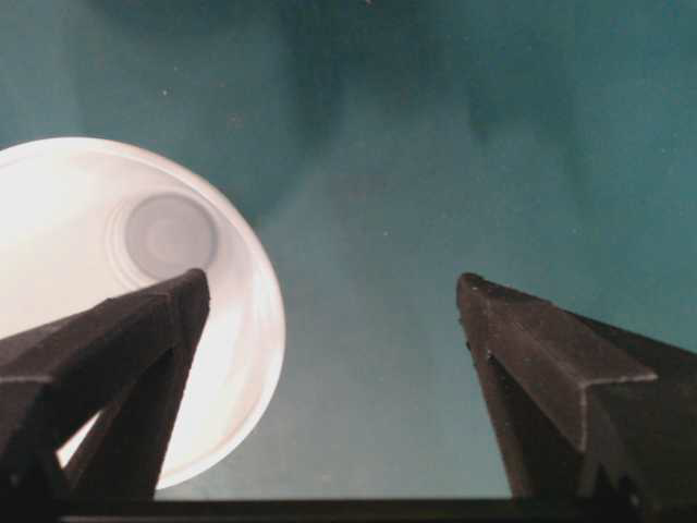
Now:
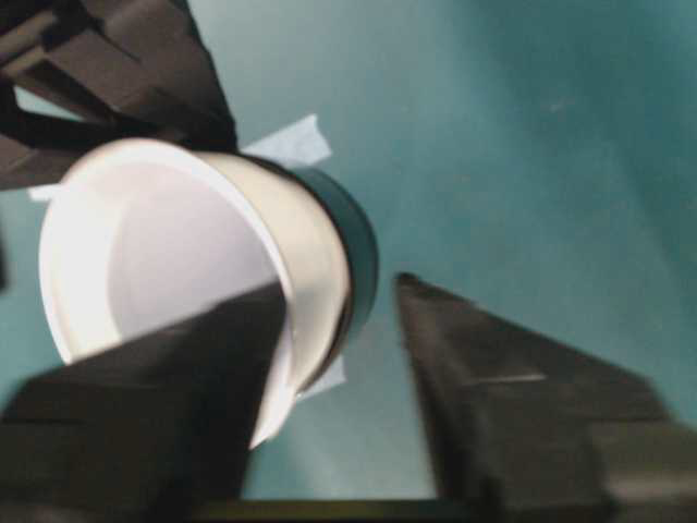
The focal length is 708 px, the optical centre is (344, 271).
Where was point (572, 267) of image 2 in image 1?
[482, 150]
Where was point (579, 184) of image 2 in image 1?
[510, 42]
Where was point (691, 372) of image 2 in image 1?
[594, 291]
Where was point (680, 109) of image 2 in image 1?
out of view
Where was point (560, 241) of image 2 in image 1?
[473, 114]
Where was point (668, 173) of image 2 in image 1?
[617, 45]
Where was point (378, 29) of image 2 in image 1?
out of view
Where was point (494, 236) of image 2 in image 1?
[393, 97]
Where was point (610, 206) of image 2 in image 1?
[541, 77]
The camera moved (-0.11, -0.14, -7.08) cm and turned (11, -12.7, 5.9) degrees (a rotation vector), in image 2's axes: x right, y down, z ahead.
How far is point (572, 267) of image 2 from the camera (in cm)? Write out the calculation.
Match in image 1: (482, 150)
Lens distortion: small
With the camera's turn undone = (482, 150) rotated by (-11, 12.7, -5.9) degrees = (644, 261)
Shift in x = 644 − 572 = 72 px
Pixels from centre = 644 − 344 = 300 px
Depth = (focal length × move right − pixels from centre × move ahead) / shift = (708 × (-0.11) − 300 × (-7.08)) / 72 = (-77.88 − (-2124)) / 72 = 2046.12 / 72 = 28.4 cm
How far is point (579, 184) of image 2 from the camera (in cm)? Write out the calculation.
Match in image 1: (510, 42)
Lens distortion: small
With the camera's turn undone = (510, 42) rotated by (-11, 12.7, -5.9) degrees = (656, 150)
Shift in x = 656 − 579 = 77 px
Pixels from centre = 656 − 344 = 312 px
Depth = (focal length × move right − pixels from centre × move ahead) / shift = (708 × (-0.11) − 312 × (-7.08)) / 77 = (-77.88 − (-2208.96)) / 77 = 2131.08 / 77 = 27.7 cm
